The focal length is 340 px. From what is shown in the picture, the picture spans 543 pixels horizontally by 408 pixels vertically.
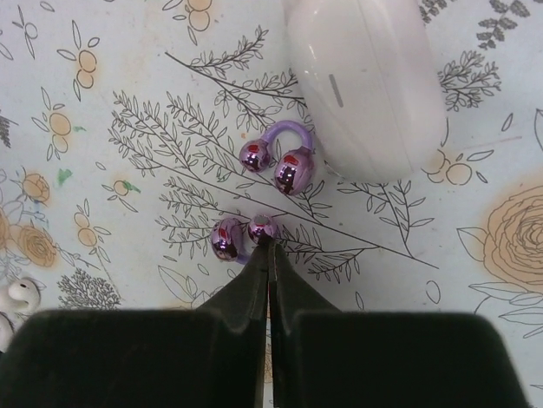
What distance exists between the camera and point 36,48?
0.157 m

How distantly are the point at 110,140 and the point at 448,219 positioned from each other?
0.151 metres

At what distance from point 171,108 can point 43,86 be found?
0.070 metres

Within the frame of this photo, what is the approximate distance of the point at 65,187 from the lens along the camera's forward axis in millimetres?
180

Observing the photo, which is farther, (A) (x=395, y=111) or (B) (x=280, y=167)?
(B) (x=280, y=167)

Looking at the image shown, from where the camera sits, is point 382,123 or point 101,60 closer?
point 382,123

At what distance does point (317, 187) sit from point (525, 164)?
0.072 meters

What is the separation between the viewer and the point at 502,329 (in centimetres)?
13.5

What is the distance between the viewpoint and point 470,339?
0.107 ft

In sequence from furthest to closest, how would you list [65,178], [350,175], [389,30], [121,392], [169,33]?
[65,178] → [169,33] → [350,175] → [389,30] → [121,392]

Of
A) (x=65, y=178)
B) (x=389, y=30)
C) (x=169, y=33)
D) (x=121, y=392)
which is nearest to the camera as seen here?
(x=121, y=392)

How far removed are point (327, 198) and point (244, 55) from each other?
6.4cm

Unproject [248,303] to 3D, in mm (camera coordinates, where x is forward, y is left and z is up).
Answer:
(83, 6, -24)

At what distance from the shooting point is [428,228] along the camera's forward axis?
0.130 metres

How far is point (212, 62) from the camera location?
0.135 m

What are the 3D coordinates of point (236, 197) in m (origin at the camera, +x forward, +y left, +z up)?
(0.151, 0.016, 0.003)

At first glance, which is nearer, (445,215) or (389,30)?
(389,30)

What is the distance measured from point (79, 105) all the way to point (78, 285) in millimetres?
107

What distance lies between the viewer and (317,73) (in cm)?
10.2

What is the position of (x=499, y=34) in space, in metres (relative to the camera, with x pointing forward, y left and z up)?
(0.105, -0.071, 0.053)

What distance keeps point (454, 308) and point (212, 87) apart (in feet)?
0.438

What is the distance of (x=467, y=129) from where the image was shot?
11.6 centimetres

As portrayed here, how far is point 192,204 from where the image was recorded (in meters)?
0.159
